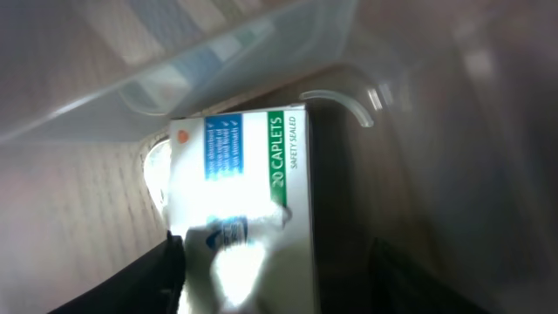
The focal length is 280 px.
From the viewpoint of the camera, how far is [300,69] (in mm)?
120

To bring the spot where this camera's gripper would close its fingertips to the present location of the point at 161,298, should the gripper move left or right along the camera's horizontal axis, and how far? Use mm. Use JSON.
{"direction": "left", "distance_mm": 32}

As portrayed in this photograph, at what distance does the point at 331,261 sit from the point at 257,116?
77mm

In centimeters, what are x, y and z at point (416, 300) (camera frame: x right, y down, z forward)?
(3.2, 3.3, 6.5)

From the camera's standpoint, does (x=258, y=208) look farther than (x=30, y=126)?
No

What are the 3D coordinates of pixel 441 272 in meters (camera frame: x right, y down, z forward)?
(0.072, 0.051, 0.122)

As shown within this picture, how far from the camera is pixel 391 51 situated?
11.4cm

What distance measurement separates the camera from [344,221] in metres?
0.12

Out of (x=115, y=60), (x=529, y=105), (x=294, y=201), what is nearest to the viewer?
(x=294, y=201)

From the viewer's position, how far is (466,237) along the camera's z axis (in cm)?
11.9

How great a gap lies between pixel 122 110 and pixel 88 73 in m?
0.02

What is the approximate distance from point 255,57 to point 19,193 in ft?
0.46

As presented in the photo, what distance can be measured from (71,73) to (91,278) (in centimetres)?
10.4

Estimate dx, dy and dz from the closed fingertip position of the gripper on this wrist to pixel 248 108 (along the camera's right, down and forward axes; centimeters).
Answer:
(-1.2, -5.6, 3.0)

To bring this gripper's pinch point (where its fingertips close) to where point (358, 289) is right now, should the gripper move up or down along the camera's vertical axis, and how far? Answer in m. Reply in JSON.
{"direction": "down", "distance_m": 0.025}

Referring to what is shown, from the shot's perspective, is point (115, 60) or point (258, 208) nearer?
point (258, 208)

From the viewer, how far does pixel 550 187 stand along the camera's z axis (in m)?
0.11

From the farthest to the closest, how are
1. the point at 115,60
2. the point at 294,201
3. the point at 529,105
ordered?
the point at 115,60, the point at 529,105, the point at 294,201

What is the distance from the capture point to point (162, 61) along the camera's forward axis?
12.7cm

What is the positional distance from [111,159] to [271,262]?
0.10 m

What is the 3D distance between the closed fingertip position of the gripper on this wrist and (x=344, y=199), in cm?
4.5

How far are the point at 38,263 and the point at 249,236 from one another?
13.6 cm

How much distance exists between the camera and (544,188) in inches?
4.44

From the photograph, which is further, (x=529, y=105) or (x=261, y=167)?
(x=529, y=105)

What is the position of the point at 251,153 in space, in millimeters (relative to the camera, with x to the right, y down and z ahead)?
(-8, -1, 90)

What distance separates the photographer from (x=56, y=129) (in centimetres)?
13.9

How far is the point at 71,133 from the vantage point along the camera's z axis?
13.8 cm
